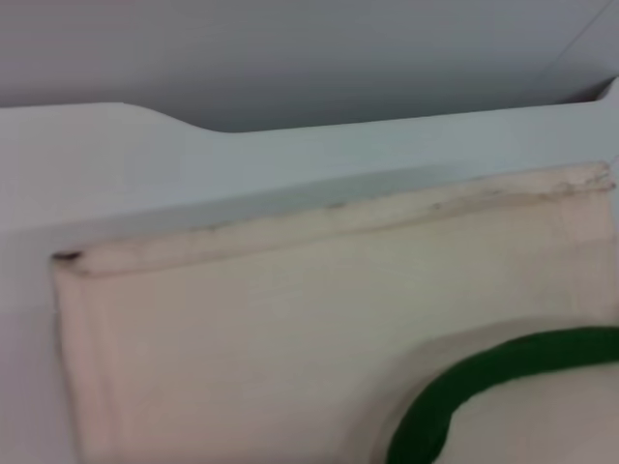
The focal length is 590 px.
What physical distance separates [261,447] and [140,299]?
0.218 feet

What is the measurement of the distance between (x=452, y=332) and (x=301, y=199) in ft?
0.328

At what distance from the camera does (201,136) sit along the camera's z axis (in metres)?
0.284

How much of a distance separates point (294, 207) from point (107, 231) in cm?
8.9

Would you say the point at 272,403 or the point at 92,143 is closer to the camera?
the point at 272,403

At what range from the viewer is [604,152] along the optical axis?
0.405 m

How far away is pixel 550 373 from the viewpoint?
0.237m

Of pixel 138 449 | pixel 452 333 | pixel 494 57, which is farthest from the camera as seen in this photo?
pixel 494 57

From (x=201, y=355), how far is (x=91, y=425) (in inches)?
1.59

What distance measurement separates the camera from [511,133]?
376mm

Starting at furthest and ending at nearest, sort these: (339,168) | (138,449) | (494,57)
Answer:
(494,57)
(339,168)
(138,449)

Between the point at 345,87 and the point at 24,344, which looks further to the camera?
the point at 345,87

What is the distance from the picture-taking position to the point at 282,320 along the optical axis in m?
0.216

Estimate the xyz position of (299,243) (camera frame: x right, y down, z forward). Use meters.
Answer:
(-0.001, 0.003, 0.219)

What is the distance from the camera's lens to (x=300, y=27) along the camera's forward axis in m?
0.287

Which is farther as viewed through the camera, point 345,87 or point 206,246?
point 345,87

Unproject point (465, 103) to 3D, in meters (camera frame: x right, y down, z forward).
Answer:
(0.114, -0.092, 0.414)

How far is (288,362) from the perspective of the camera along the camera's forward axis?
0.215 metres

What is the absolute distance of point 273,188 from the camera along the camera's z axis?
0.950ft

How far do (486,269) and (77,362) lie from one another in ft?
0.531

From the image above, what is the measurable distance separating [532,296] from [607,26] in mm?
241

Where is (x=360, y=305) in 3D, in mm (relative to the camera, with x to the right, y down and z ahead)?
(22, 28, 227)

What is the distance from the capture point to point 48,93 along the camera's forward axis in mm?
269
